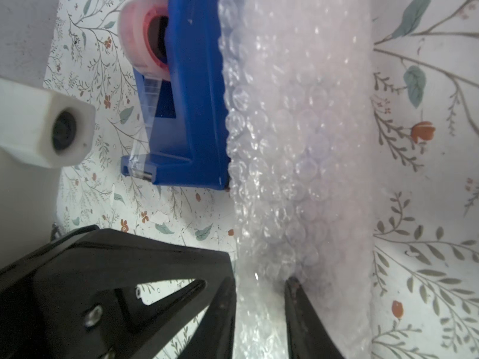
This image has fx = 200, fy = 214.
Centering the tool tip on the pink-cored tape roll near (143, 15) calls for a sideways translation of 70 millimeters to the left.
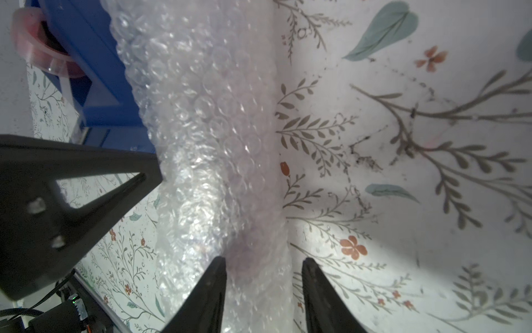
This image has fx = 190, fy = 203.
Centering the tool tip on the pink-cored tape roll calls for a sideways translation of 169 millimeters to the left.
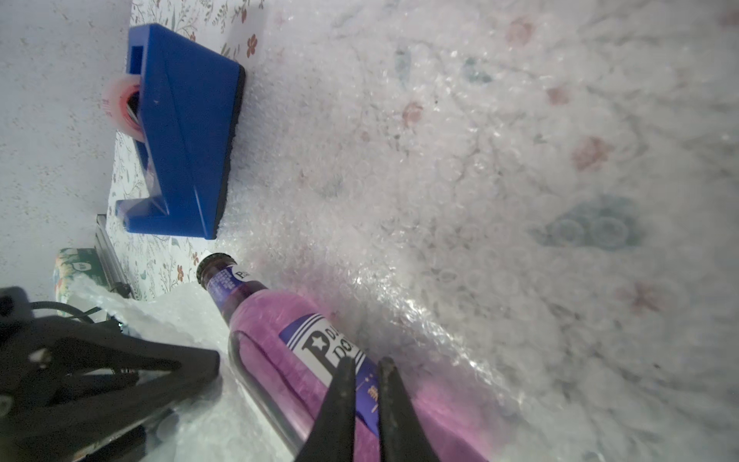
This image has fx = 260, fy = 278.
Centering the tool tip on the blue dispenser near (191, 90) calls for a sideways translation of 137 millimeters to the left.
